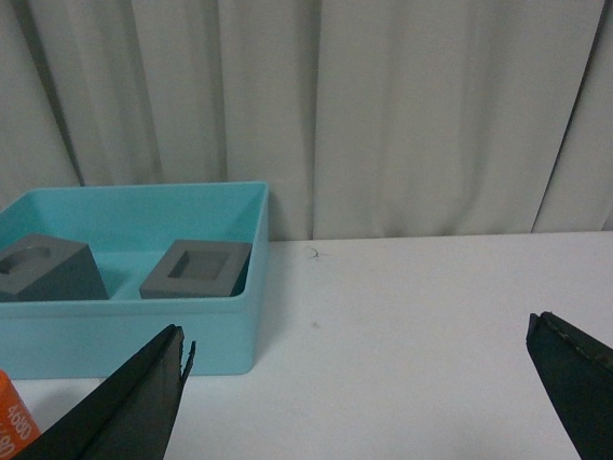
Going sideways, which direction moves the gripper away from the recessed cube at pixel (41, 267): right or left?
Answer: right
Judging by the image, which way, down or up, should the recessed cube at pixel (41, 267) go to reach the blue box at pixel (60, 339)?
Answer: down
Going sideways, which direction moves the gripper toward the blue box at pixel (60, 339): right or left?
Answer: left
